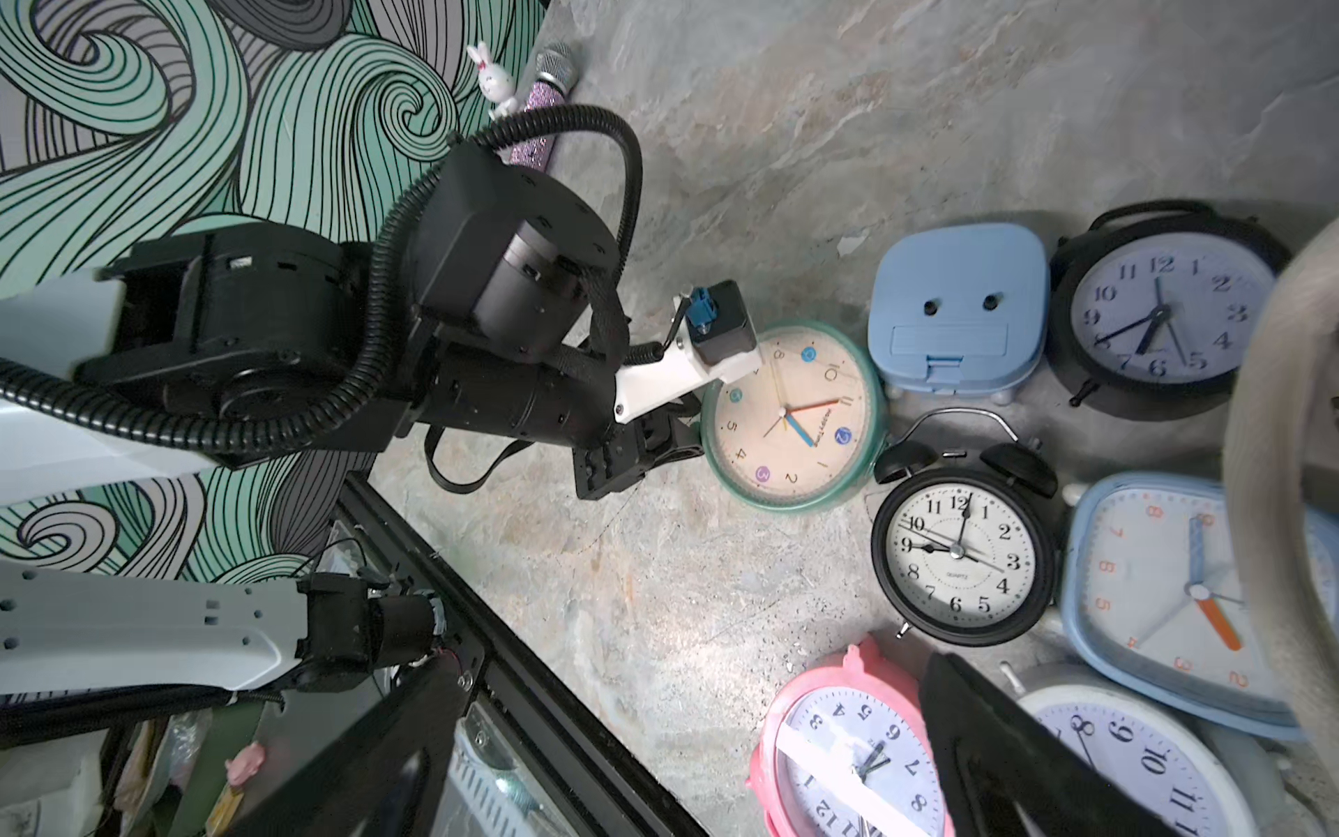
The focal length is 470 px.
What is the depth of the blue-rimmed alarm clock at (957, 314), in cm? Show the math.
Actual size ≈ 9.6 cm
Opposite edges: (952, 394), (964, 225)
Size in pixels = √((964 - 952)² + (394 - 225)²) = 169 px
Distance from the camera = focal length × actual size / size in pixels = 470 × 9.6 / 169 = 26.7 cm
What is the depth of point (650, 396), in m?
0.275
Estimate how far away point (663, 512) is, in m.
0.380
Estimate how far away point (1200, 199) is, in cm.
25.4
